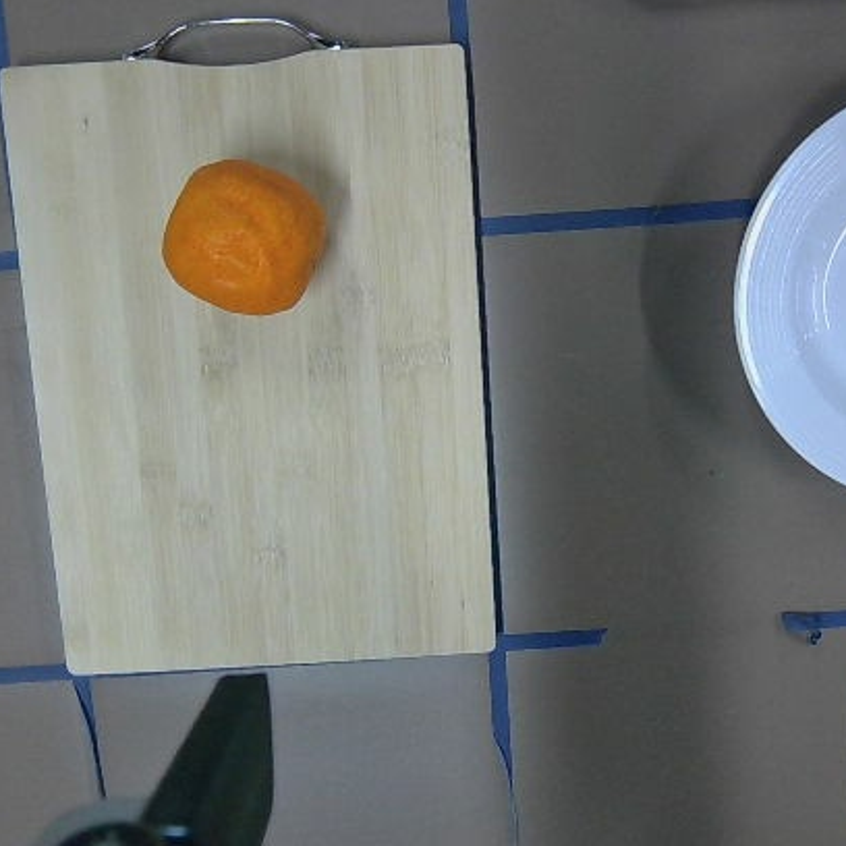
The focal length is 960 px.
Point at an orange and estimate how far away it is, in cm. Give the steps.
Position in the image: (247, 229)
Endpoints: (177, 203), (313, 271)
Apparent size = √((313 - 177)² + (271 - 203)²) = 152 px
Actual size ≈ 6.9 cm
Depth = focal length · actual size / apparent size = 960 · 6.9 / 152 = 43.6 cm
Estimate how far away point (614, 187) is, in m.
0.518
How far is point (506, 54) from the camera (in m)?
0.507
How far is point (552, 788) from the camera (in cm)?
56.7
